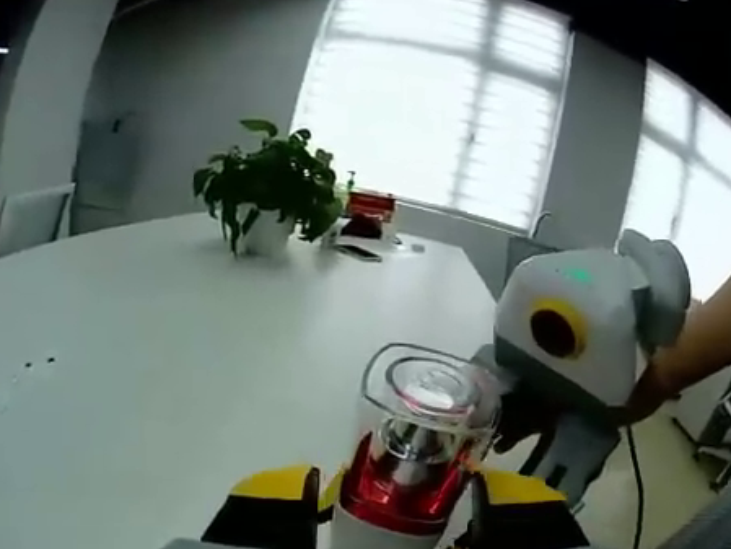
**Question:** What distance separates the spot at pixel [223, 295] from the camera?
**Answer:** That's 54.8 centimetres.

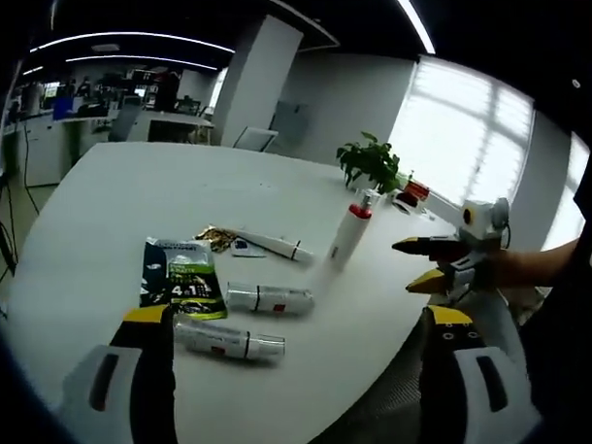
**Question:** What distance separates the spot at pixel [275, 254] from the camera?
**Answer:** That's 38.9 centimetres.

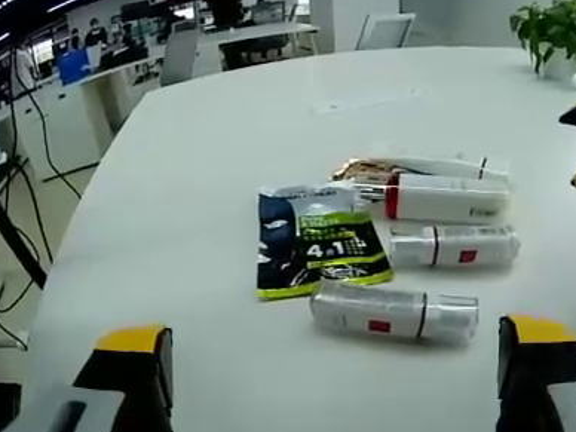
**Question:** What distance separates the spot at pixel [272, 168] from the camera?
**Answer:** That's 43.7 centimetres.

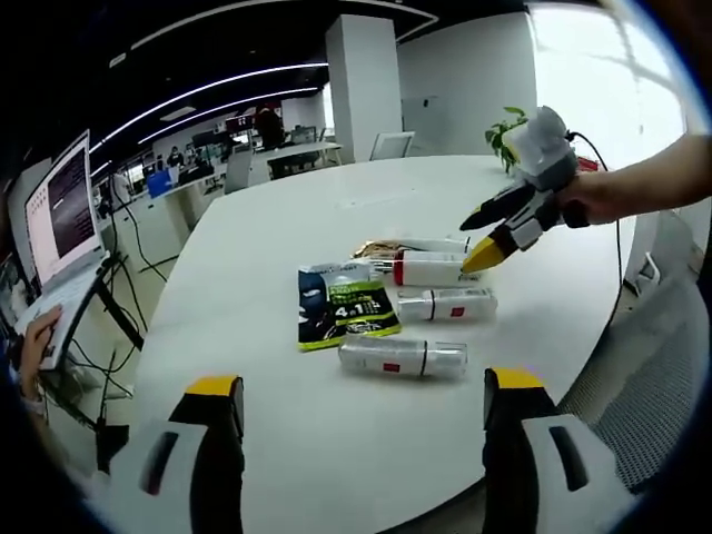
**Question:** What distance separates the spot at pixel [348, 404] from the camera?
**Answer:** That's 19.3 centimetres.

